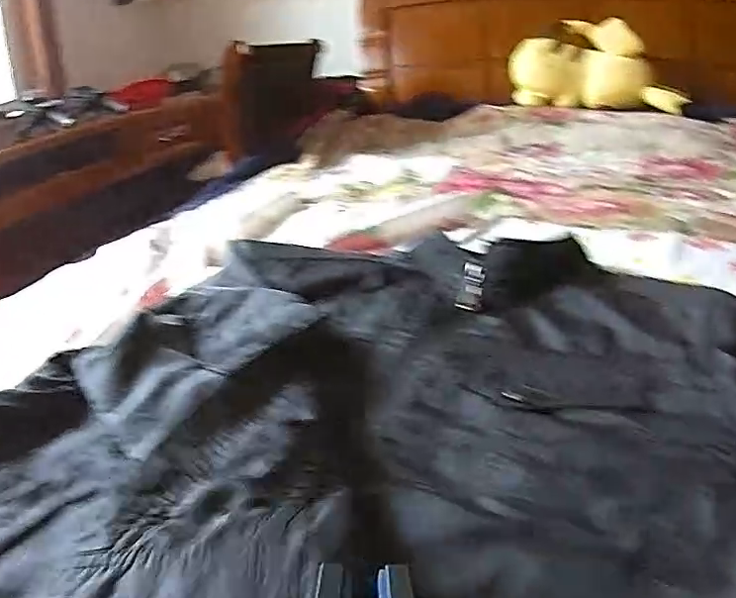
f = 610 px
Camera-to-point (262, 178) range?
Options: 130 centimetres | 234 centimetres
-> 130 centimetres
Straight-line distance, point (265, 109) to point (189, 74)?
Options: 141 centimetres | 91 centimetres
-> 91 centimetres
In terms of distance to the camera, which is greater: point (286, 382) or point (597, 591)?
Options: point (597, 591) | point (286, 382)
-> point (286, 382)
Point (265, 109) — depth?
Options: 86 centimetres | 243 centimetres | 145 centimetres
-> 145 centimetres
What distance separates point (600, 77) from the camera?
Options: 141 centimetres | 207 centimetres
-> 141 centimetres
